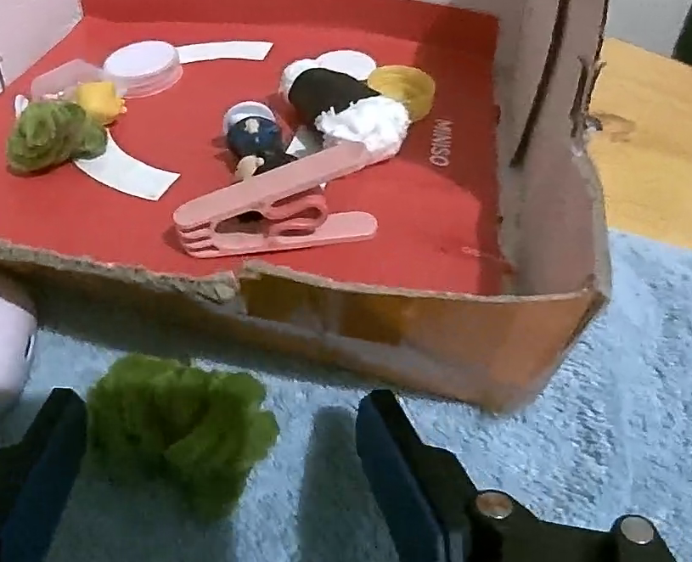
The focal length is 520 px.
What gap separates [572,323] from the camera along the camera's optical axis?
10.5 centimetres

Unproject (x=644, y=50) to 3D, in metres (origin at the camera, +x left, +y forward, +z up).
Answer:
(-0.253, 0.345, 0.176)

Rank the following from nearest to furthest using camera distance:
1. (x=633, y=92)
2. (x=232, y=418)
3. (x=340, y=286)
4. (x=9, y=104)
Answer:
(x=340, y=286) < (x=232, y=418) < (x=9, y=104) < (x=633, y=92)

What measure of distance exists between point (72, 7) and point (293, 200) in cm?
24.9

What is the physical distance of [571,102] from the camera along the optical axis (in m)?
0.149

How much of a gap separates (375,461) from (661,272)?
148mm

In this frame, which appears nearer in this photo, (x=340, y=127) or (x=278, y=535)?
(x=278, y=535)

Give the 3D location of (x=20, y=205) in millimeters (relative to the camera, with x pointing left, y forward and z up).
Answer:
(123, 171, 29)

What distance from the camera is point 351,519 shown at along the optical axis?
4.80 inches

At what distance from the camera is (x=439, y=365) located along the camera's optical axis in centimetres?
12.0

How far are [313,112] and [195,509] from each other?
0.492ft

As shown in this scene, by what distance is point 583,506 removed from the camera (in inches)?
5.00

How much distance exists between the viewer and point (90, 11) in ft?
0.914

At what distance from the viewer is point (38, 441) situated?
0.265ft

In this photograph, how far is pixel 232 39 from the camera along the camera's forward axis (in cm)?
26.8

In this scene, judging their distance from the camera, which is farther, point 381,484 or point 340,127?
point 340,127

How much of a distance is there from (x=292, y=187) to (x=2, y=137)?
15.7 centimetres

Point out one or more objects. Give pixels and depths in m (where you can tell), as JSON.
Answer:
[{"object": "fuzzy green pompom", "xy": [181, 428], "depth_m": 0.118}, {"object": "fluffy light-blue towel", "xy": [689, 446]}]
